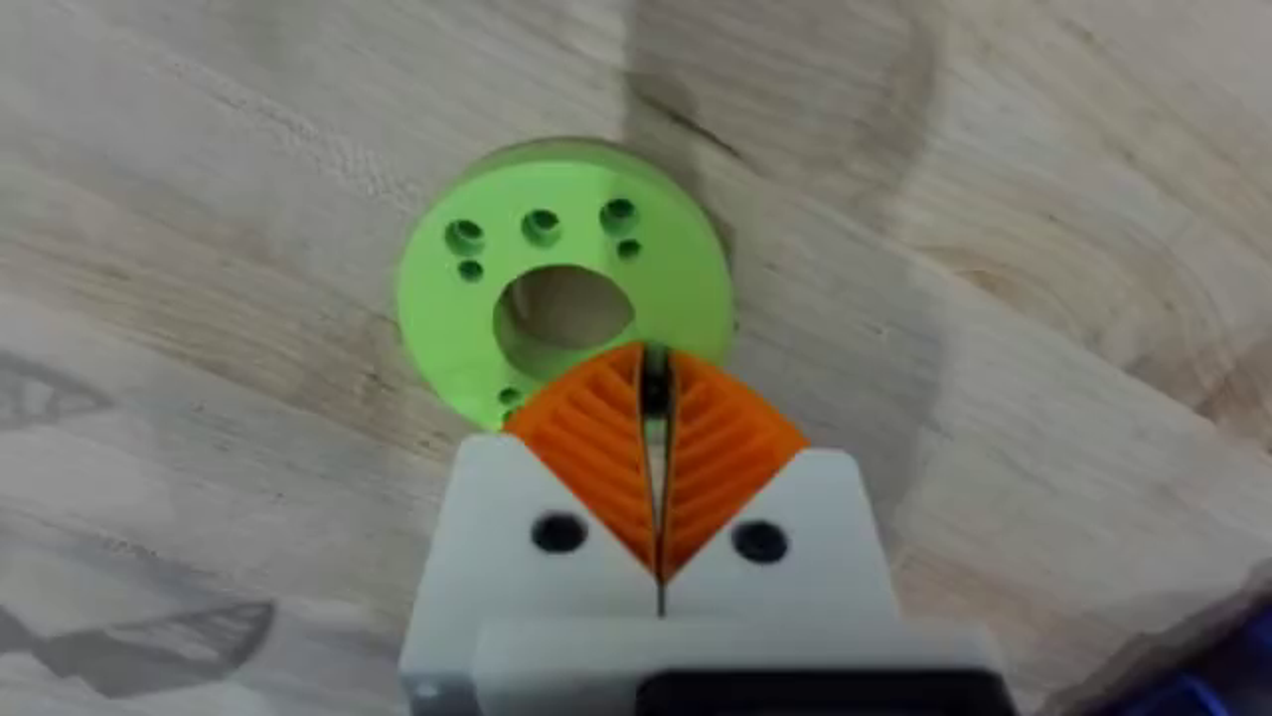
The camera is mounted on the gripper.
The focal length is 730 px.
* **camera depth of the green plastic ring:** 17.7 cm.
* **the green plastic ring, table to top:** 2.4 cm.
